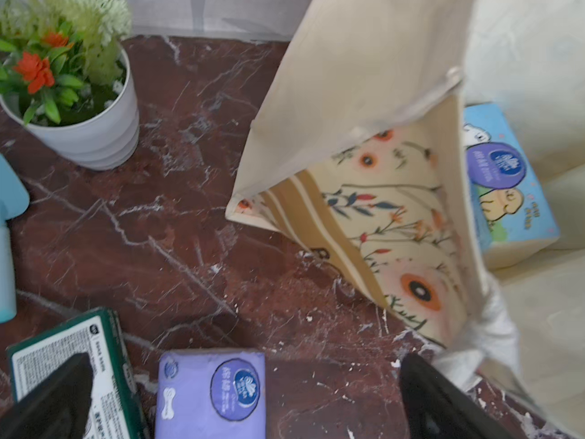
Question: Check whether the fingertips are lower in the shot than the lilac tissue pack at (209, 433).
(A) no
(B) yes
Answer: (A) no

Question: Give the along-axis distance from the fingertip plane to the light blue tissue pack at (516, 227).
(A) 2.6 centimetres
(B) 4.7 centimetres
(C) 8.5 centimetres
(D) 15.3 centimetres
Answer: (D) 15.3 centimetres

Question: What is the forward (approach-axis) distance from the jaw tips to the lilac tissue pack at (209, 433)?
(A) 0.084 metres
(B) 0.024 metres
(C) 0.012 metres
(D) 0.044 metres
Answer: (A) 0.084 metres

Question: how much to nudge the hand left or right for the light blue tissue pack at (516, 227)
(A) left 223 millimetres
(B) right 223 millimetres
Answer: (B) right 223 millimetres

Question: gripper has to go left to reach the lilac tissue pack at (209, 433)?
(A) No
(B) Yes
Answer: (B) Yes

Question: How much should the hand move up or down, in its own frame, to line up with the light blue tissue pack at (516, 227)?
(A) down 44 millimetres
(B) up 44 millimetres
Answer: (A) down 44 millimetres

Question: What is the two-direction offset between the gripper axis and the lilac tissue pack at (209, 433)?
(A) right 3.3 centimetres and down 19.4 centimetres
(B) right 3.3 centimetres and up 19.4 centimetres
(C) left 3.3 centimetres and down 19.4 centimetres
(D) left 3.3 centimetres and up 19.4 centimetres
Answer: (C) left 3.3 centimetres and down 19.4 centimetres

